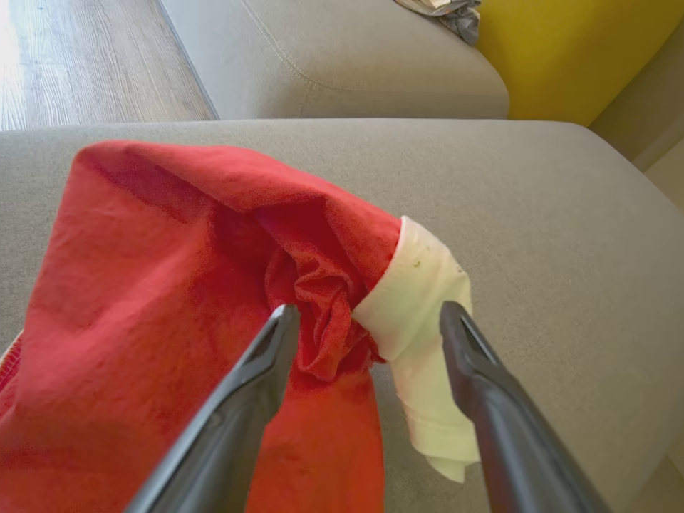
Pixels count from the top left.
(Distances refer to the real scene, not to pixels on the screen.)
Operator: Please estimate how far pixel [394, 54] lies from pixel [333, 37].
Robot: Roughly 10.7 centimetres.
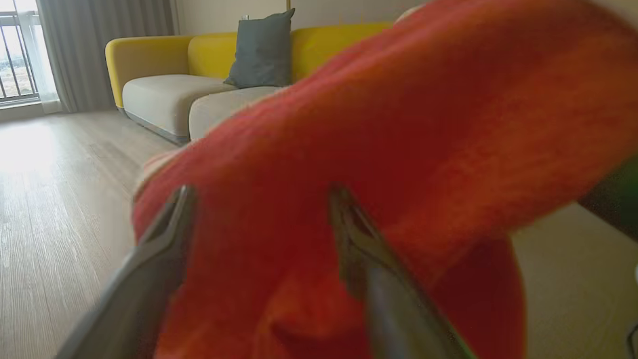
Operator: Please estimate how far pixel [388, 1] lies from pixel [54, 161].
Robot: Roughly 193.7 centimetres.
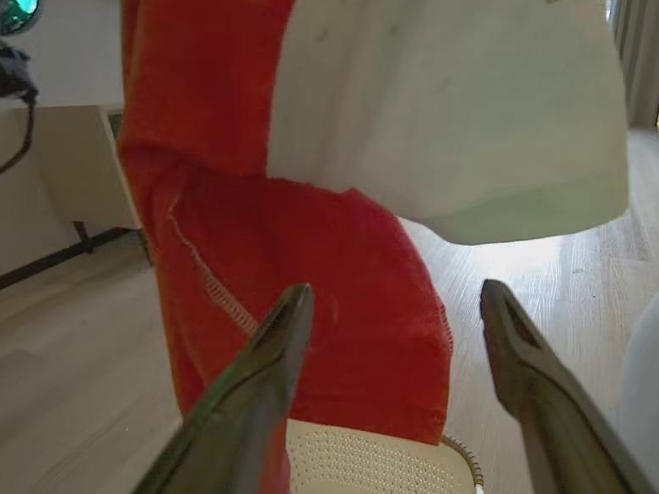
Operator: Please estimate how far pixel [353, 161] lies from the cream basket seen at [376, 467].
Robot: Roughly 54.7 centimetres.
